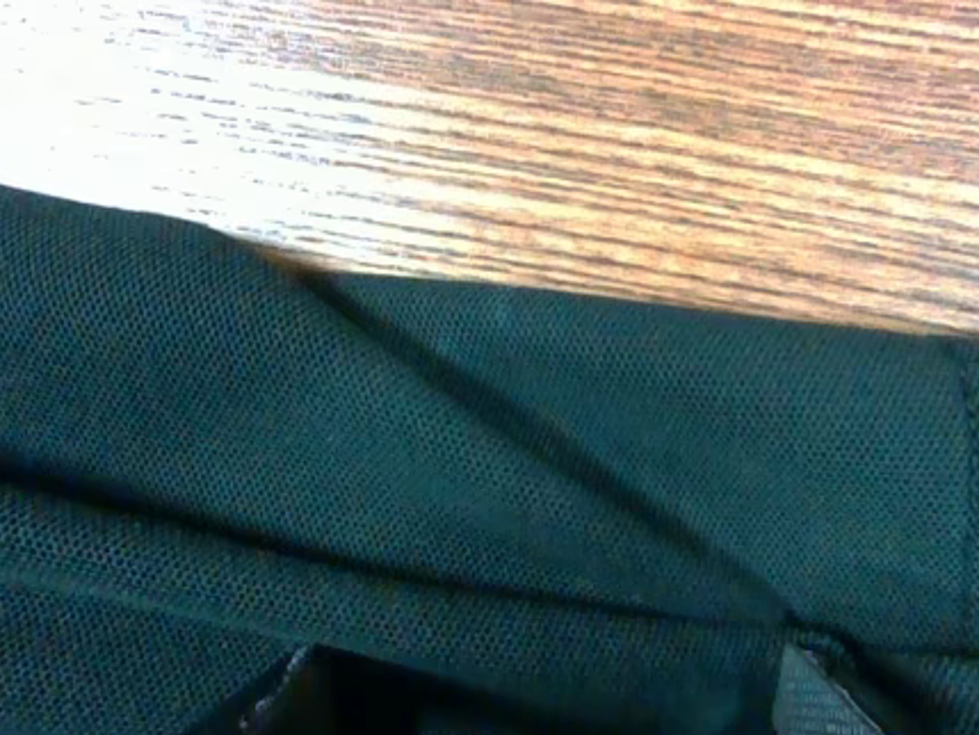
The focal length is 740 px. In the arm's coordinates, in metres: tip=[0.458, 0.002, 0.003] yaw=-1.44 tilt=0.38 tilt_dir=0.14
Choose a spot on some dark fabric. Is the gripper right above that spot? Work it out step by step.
Dark fabric: at (530, 491)
Going straight down, the gripper lands at: (576, 665)
Error right in the image ~ -0.006 m
Error up in the image ~ 0.023 m
Image right, in the arm's axes = (cos(yaw), sin(yaw)) = (cos(-1.44), sin(-1.44)) = (0.130, -0.991)
Image up, in the arm's axes = (-sin(yaw), cos(yaw)) = (0.991, 0.130)
Move = error right * image right + error up * image up = -0.006 * (0.130, -0.991) + 0.023 * (0.991, 0.130) = (0.022, 0.009) m
New position = tip + move = (0.458, 0.002) + (0.022, 0.009) = (0.480, 0.011) m
Distance to move = sqrt(0.022**2 + 0.009**2) = 0.024 m
Lined up (within 0.02 m)? 0.024 >= 0.02, so no
